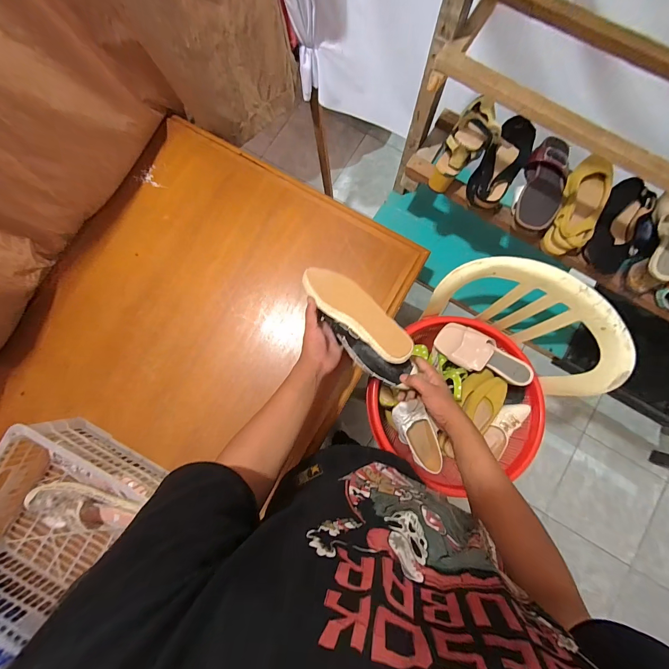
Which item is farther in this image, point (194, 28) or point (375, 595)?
point (194, 28)

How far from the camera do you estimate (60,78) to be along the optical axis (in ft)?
1.728

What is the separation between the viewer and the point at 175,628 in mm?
172

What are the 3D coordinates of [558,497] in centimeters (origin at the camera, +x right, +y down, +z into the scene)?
(93.7, 68.2, 131.4)

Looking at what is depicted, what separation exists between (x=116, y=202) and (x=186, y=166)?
194 mm

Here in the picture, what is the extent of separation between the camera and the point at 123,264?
0.757 metres

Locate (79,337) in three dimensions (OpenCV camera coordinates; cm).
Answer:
(-60.2, 0.7, 74.2)

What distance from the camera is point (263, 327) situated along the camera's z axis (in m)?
0.744

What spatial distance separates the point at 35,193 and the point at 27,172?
0.054 m

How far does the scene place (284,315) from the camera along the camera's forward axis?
748 mm

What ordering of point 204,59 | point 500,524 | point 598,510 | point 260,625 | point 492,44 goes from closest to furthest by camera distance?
point 260,625 < point 500,524 < point 492,44 < point 204,59 < point 598,510

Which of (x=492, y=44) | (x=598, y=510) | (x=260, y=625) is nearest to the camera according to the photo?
(x=260, y=625)

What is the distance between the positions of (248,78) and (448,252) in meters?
0.699

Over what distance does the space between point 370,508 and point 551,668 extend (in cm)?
16.9

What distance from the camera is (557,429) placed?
1339mm

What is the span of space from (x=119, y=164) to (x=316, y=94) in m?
0.521

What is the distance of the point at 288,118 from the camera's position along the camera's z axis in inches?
59.98

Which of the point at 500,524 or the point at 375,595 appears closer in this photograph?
the point at 375,595

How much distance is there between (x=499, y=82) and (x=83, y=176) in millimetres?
802

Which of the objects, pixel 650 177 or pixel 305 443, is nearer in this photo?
pixel 650 177

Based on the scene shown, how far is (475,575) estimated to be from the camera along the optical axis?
27.5 centimetres

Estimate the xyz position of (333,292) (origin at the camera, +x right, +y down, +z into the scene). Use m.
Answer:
(-0.003, -0.080, 0.598)

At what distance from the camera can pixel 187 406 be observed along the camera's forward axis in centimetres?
71.8
